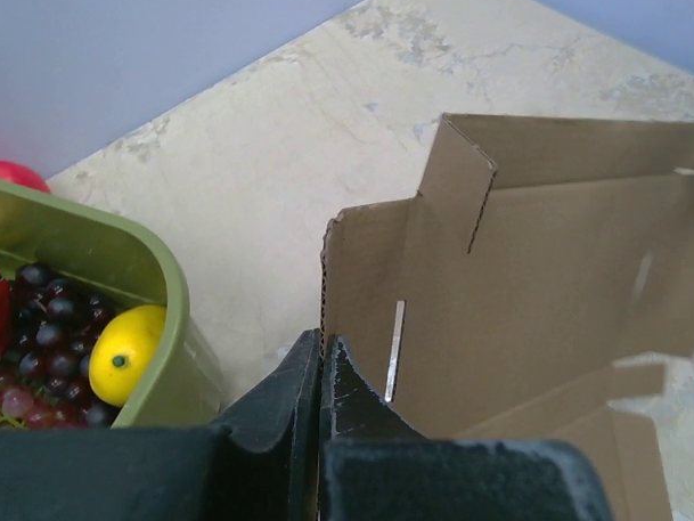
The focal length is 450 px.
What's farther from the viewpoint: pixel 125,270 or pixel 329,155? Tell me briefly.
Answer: Pixel 329,155.
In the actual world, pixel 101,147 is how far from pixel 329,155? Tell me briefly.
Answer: Straight line: 0.278 m.
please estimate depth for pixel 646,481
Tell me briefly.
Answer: Maybe 0.326 m.
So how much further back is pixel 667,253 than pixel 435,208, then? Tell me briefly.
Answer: The gap is 0.119 m.
